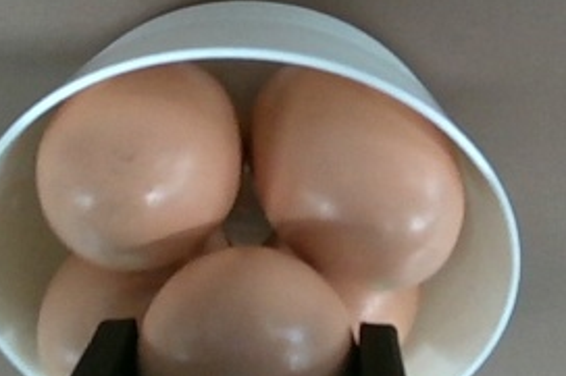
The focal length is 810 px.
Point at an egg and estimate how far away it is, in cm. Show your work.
Pixel: (140, 150)
Edges: (38, 196), (240, 145)
Size in the image = sqrt((240 - 38)**2 + (196 - 145)**2) = 208 px
Physical size ~ 4.1 cm
Distance from the camera = focal length * physical size / size in the image = 810 * 4.1 / 208 = 16.0 cm
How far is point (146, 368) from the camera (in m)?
0.141
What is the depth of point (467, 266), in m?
0.189
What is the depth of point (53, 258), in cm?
19.6
